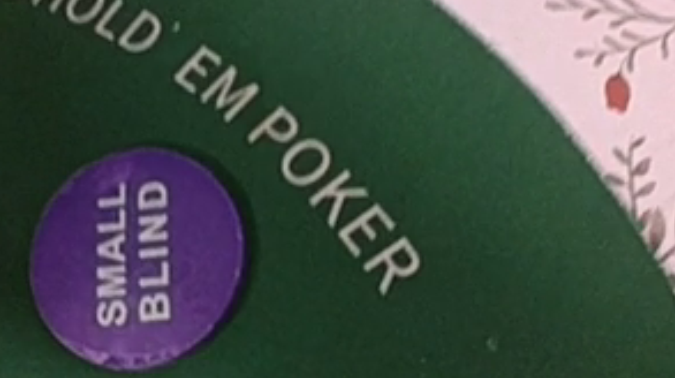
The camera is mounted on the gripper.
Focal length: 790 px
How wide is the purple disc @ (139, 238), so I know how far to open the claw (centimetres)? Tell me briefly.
The physical width of the purple disc @ (139, 238) comes out to 4.6 centimetres.

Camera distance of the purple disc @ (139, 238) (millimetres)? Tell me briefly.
Relative to the camera, the purple disc @ (139, 238) sits at a depth of 157 millimetres.

